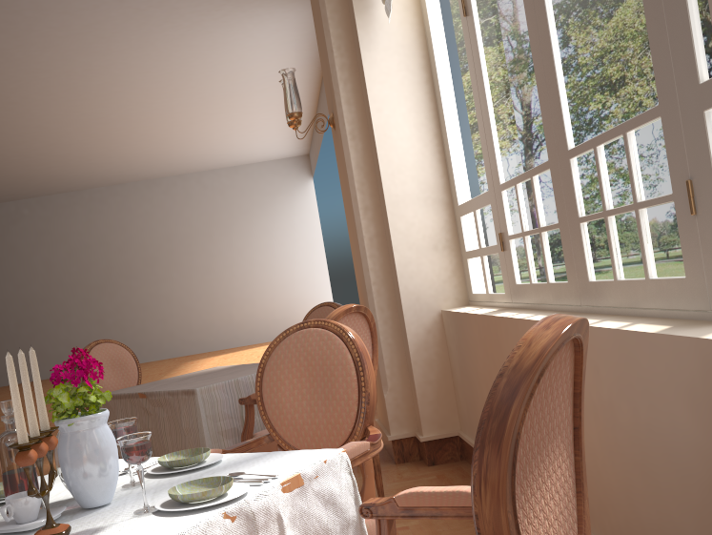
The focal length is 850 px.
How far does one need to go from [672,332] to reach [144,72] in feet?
31.6

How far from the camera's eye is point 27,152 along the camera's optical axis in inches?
544

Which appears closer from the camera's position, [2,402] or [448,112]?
[2,402]

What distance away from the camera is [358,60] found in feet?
15.0

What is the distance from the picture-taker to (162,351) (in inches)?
734

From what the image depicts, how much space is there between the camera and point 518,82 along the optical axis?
309 cm

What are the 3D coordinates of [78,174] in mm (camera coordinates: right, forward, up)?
(-5474, 16585, 1842)

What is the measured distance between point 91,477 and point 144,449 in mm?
163

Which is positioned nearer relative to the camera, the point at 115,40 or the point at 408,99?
the point at 408,99

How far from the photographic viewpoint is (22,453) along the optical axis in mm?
1305

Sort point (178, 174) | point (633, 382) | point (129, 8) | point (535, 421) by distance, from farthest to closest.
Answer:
point (178, 174) → point (129, 8) → point (633, 382) → point (535, 421)

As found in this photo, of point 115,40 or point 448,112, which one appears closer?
point 448,112

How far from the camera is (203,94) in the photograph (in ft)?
39.8

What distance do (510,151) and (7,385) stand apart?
17416 millimetres

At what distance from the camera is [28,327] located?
18.4m

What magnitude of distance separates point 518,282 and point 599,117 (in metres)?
1.18

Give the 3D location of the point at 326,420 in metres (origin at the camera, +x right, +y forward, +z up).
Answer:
(-0.08, 2.35, -0.43)

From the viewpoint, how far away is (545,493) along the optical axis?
3.88ft

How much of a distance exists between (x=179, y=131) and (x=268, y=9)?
5.65 m

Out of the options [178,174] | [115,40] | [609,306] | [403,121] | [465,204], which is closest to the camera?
[609,306]

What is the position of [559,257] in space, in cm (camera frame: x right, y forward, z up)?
(70, 293, 3)

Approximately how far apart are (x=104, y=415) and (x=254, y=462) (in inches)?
13.8

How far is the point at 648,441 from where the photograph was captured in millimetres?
2011
